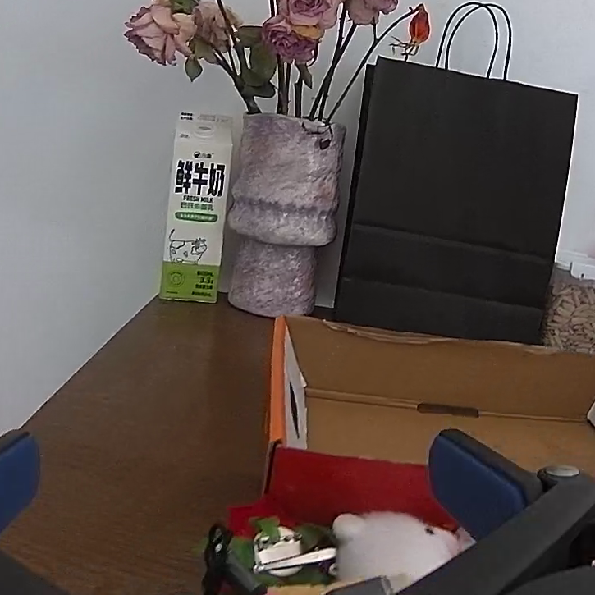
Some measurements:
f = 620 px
Prompt: If we cropped this photo down to only its right half, would the black paper bag located at 461,166 still be in it?
Response: Yes

Prompt: Pulling the black paper bag located at 461,166 to centre it in the picture: is the leading edge its left or right side?
Response: Left

Prompt: If this photo were flipped top-to-bottom, on which side of centre would the milk carton located at 201,148 be: left or right?
Response: Left

